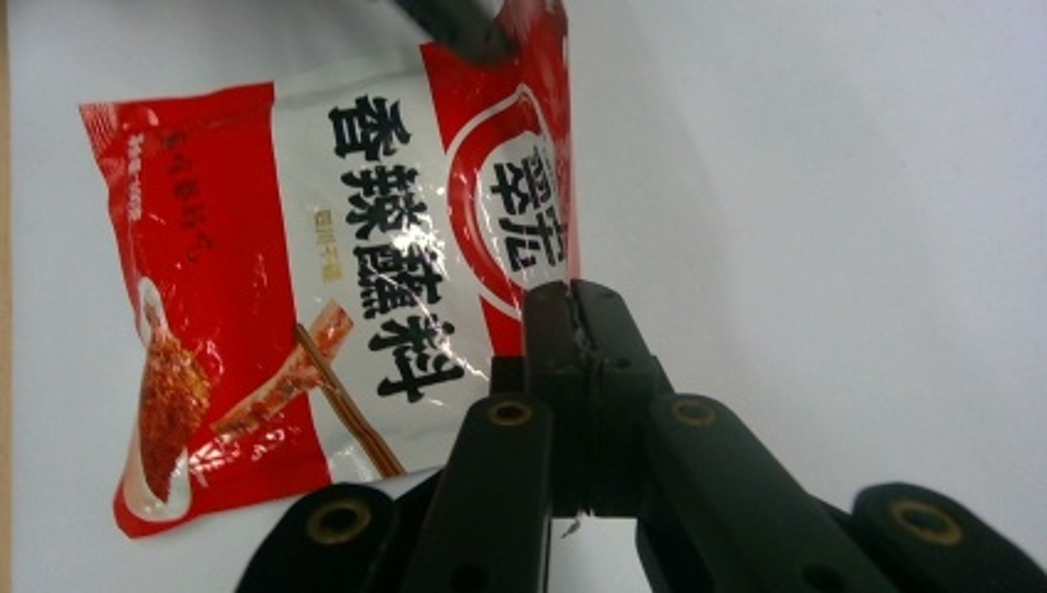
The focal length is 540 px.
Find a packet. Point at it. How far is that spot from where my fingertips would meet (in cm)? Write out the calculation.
Where the fingertips would meet: at (565, 327), depth ≈ 11.2 cm
Packet: at (344, 213), depth ≈ 18.3 cm
Ahead = object depth - fingertip depth = 18.3 - 11.2 = 7.1 cm
Right of the fingertips ≈ -6.9 cm
Down from the fingertips ≈ -3.4 cm
Distance = sqrt(ahead^2 + right^2 + down^2) = sqrt(7.1^2 + (-6.9)^2 + (-3.4)^2) = 10.5 cm
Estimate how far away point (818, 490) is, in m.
0.162
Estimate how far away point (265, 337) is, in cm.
16.7
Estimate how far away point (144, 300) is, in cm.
16.9
